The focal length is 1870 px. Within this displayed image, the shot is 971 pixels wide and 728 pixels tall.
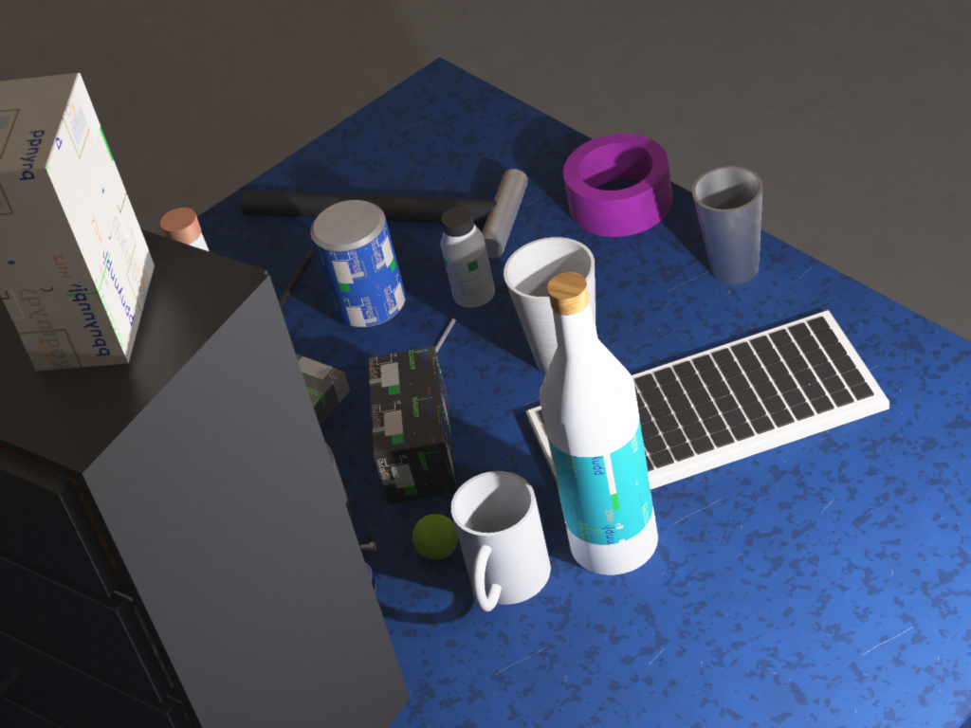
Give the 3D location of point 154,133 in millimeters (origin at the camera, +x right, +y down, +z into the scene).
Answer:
(-616, -429, 3480)

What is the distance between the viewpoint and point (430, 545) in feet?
5.28

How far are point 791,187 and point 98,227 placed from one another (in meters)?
2.08

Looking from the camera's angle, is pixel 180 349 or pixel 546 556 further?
pixel 546 556

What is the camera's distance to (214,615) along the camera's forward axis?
1265 millimetres

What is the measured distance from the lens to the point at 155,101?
11.653 feet

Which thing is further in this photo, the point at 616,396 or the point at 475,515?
the point at 475,515

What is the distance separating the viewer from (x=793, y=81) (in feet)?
10.73

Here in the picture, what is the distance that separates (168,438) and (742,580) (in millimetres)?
588

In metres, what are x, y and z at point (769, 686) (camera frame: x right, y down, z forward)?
(0.225, 0.256, 1.484)

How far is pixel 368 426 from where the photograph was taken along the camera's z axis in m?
1.76

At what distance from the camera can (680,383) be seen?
67.60 inches

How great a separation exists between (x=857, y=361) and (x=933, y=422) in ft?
0.30

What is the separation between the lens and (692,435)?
166.5 centimetres

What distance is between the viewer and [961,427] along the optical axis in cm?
164.3

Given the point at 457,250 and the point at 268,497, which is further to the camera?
the point at 457,250

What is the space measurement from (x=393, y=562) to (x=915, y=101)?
1.84 meters

